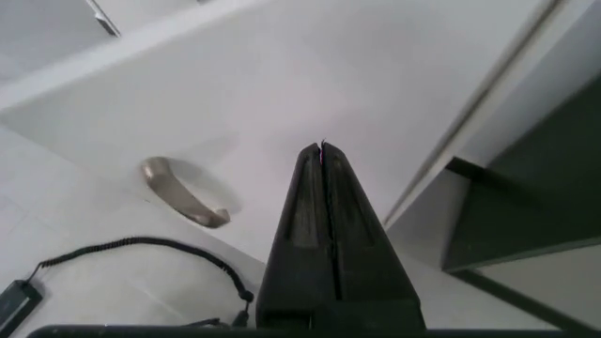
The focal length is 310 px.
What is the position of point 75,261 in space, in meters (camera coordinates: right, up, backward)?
(-0.692, -0.290, -0.939)

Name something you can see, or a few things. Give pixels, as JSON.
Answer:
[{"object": "curved handle", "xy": [183, 192]}]

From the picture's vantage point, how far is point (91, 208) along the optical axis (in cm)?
99.6

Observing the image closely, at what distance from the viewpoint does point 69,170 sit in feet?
3.463

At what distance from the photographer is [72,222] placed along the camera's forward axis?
0.984 meters

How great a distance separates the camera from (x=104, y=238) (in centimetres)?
95.7

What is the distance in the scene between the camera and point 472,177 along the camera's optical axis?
0.946m

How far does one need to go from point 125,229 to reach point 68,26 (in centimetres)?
94.5

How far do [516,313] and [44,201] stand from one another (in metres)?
1.459

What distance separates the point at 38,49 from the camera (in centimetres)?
124.7

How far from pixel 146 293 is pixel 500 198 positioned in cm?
97.5

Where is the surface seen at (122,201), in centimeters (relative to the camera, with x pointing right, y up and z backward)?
(-57.8, -11.0, -99.8)

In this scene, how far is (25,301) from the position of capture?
875 millimetres

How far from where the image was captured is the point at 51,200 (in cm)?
101.7

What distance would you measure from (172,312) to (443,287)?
76.1 cm
